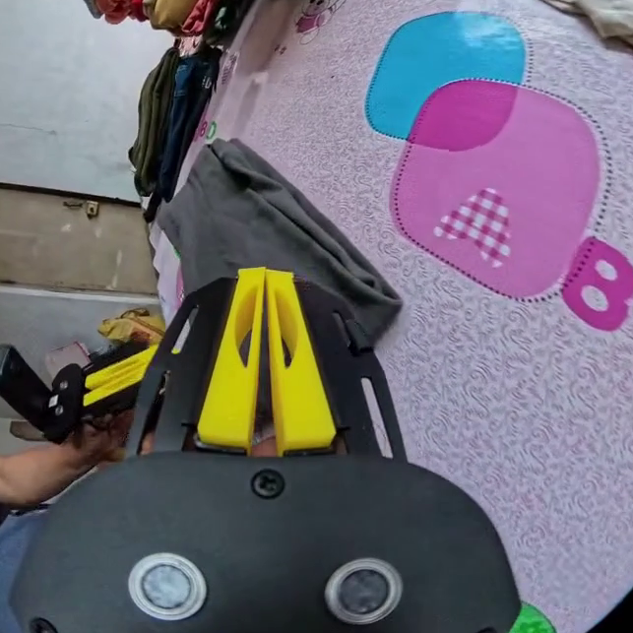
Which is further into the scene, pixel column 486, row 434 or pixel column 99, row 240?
My answer is pixel column 99, row 240.
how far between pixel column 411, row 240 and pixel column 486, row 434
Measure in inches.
About 5.7 inches.
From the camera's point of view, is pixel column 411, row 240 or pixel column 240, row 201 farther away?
Pixel column 240, row 201 sits farther back.
